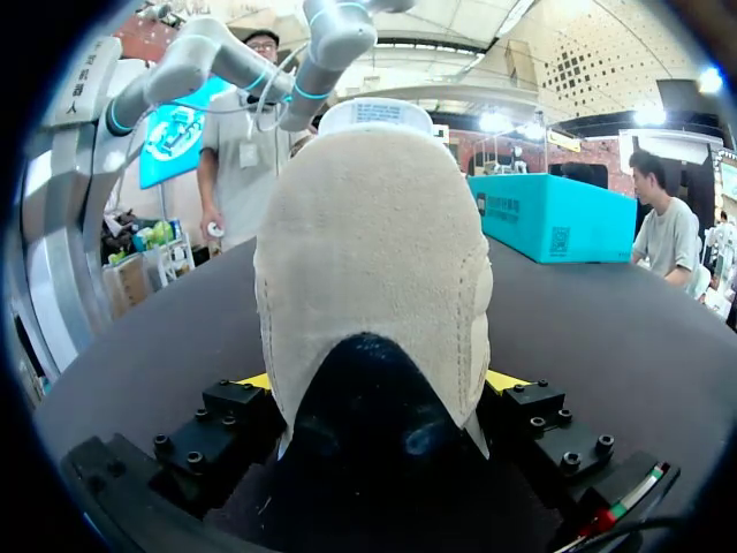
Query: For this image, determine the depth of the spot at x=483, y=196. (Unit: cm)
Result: 51.8
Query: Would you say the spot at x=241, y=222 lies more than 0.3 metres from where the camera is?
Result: yep
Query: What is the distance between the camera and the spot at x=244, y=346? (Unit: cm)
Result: 16.8
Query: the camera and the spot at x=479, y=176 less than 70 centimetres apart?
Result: yep
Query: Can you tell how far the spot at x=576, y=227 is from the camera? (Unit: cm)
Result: 30.0
